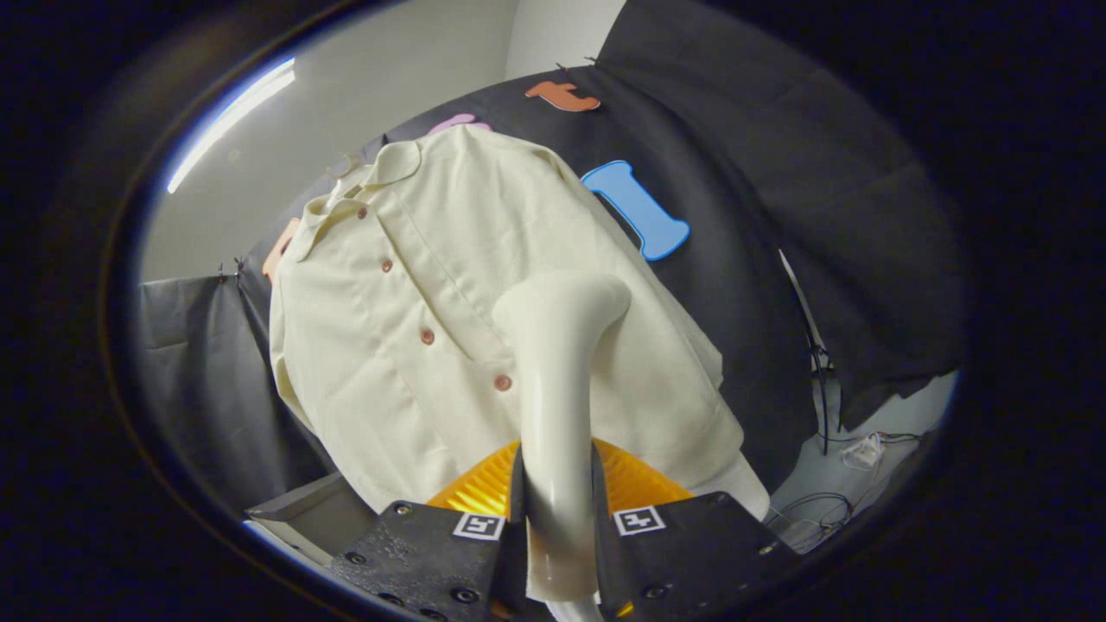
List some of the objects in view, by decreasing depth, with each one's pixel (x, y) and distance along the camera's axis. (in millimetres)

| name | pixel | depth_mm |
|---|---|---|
| blue letter cutout | [660, 234] | 584 |
| cream button-up shirt | [385, 343] | 229 |

